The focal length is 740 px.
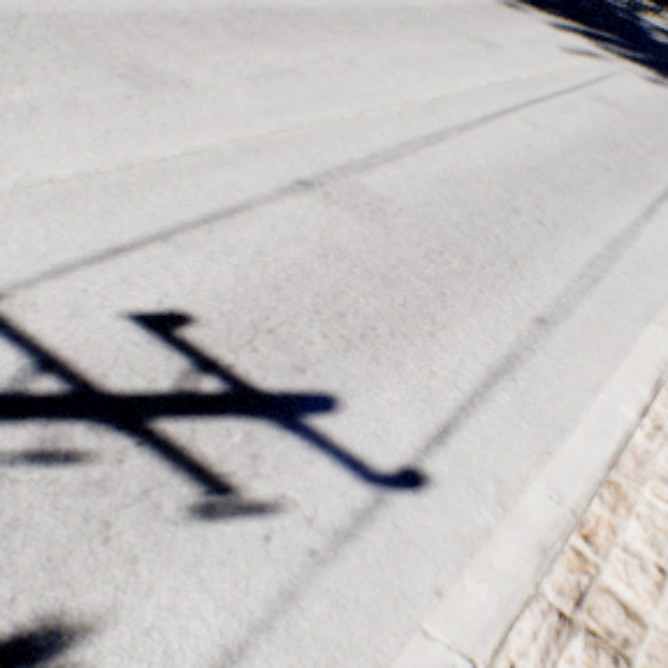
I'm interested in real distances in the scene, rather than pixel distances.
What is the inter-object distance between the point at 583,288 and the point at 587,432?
7.11ft

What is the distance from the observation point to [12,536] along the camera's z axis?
149 inches

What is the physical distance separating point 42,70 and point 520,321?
17.5 ft

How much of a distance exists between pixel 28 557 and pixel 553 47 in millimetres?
15049

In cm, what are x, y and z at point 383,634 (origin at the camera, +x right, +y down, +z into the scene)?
(27, 143, 365)

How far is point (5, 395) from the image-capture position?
4460 millimetres

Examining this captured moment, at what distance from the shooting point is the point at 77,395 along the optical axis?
4.55 meters

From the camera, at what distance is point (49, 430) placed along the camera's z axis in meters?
4.32

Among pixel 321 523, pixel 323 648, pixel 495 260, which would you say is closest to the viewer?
pixel 323 648

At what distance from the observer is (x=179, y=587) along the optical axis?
3.70m

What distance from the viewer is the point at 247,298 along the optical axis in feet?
18.4

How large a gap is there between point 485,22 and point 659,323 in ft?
36.5

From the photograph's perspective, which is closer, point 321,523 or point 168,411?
point 321,523

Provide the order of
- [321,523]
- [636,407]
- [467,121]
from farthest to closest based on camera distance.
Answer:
[467,121] → [636,407] → [321,523]

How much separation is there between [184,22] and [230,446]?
7.58 m

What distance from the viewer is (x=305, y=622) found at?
3.64 metres

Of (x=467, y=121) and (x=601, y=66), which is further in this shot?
(x=601, y=66)

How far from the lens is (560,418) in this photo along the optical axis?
5.22 metres

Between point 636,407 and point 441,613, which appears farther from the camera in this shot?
point 636,407

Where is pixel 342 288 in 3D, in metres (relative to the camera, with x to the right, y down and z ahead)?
(0.11, -0.37, 5.98)

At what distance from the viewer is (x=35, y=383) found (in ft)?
15.0

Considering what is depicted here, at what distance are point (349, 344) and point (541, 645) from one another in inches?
96.9

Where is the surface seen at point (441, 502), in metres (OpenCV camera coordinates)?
(0.66, 0.99, 4.38)
